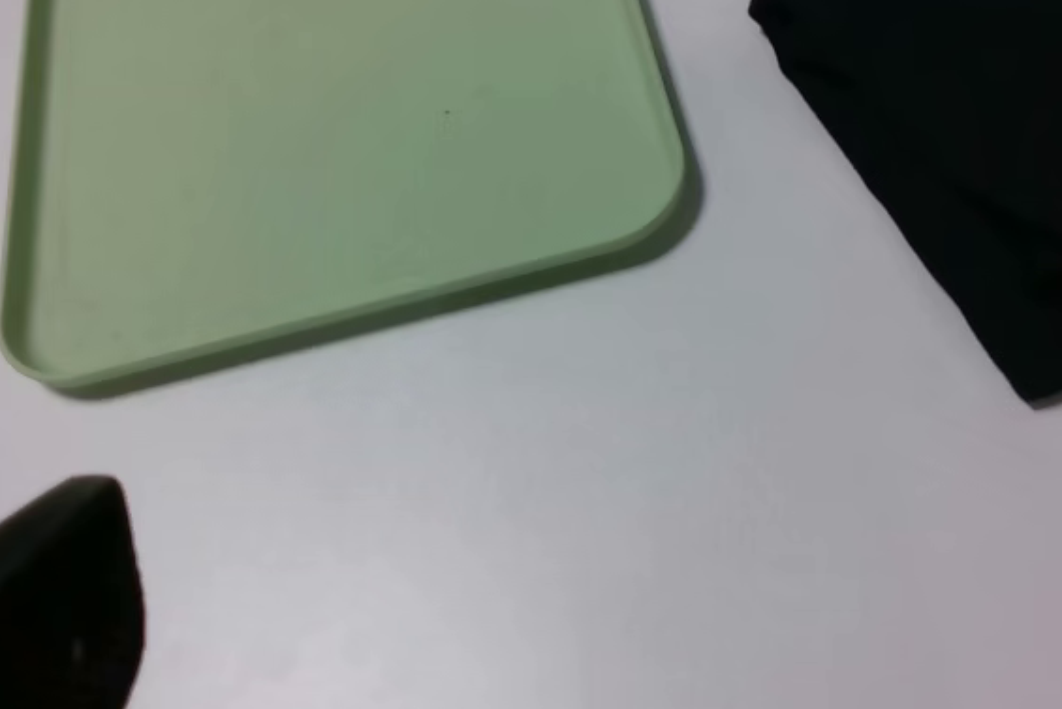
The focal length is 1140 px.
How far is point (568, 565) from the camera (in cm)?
36.1
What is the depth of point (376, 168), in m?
0.45
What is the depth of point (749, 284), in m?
0.40
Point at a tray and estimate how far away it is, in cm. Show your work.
Position in the image: (327, 74)
Edges: (19, 102), (675, 102)
Size in pixels = 675 - 19 = 656 px
Physical size ≈ 27.7 cm
Depth = focal length × physical size / size in pixels = 1140 × 27.7 / 656 = 48.1 cm
